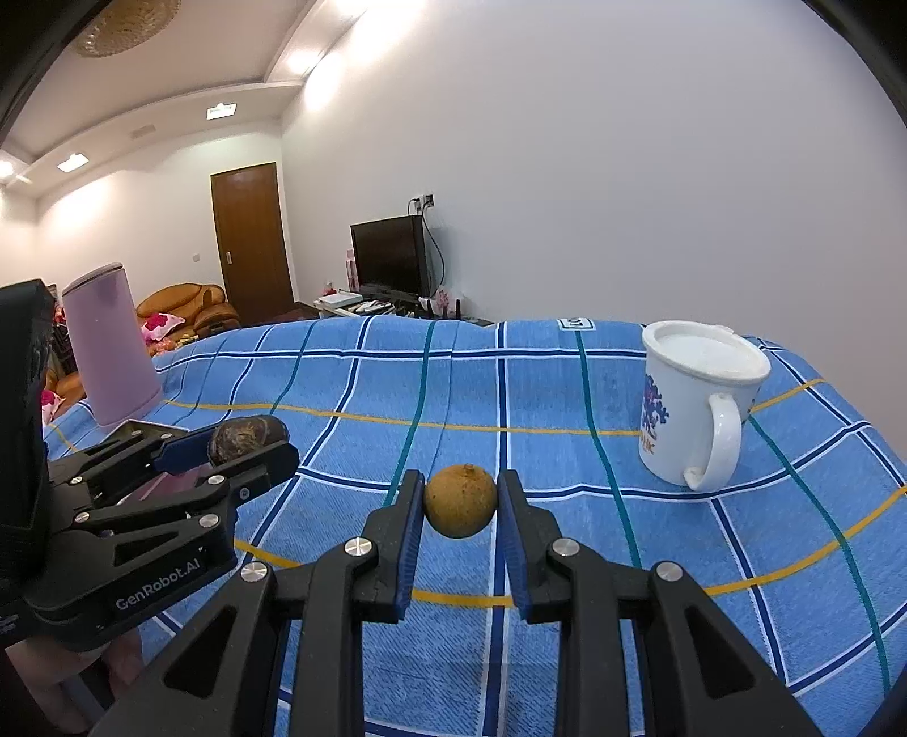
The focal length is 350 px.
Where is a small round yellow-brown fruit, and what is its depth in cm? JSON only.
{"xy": [461, 495], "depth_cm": 10.7}
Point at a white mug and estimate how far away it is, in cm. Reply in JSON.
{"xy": [703, 375], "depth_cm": 16.3}
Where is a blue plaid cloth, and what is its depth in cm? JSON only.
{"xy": [360, 372], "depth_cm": 34.8}
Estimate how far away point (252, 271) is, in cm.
359.3
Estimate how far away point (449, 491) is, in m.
0.109
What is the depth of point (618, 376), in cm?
29.3
